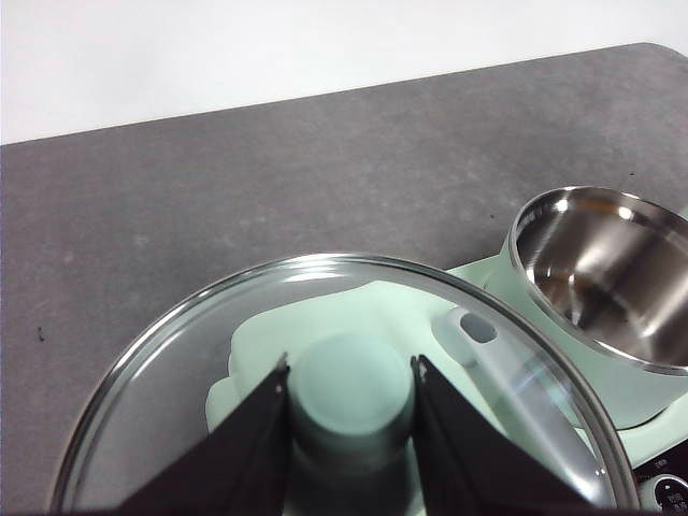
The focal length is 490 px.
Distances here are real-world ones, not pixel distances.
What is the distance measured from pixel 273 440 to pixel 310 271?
103 mm

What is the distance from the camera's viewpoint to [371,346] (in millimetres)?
115

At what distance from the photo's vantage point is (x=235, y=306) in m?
0.178

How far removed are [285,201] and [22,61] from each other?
305 mm

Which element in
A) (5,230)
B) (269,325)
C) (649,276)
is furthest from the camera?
(5,230)

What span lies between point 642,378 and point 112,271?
1.411 ft

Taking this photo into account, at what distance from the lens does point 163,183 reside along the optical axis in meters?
0.540

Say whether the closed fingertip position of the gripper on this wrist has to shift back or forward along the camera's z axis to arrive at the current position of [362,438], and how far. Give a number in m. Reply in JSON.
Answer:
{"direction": "back", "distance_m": 0.031}

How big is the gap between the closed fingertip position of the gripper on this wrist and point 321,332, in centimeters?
4.8

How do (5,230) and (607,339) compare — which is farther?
(5,230)

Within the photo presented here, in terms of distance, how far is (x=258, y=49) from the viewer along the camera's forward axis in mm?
603

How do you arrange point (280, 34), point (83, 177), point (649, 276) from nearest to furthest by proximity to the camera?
1. point (649, 276)
2. point (83, 177)
3. point (280, 34)

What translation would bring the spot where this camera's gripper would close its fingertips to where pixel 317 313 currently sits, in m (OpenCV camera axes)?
(-0.013, -0.006, 0.051)

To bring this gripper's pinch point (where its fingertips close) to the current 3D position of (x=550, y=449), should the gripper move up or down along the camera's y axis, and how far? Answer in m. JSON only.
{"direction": "down", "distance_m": 0.034}

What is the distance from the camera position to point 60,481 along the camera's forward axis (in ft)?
0.442

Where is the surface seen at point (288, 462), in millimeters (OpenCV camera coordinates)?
(-13, 43, 104)

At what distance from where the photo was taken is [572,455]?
154 millimetres

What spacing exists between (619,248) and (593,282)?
1.41 inches

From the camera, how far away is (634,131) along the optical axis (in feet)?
2.267

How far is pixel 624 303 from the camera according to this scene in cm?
40.6

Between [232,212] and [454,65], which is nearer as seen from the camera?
[232,212]

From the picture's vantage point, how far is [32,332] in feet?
1.332

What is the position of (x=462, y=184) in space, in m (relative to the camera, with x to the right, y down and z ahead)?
(0.132, -0.089, 0.583)

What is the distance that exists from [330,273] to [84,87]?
504 millimetres

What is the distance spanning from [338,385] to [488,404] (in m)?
0.081

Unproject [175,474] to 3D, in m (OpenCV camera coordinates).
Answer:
(-0.027, 0.033, 0.075)

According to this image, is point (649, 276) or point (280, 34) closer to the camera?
point (649, 276)
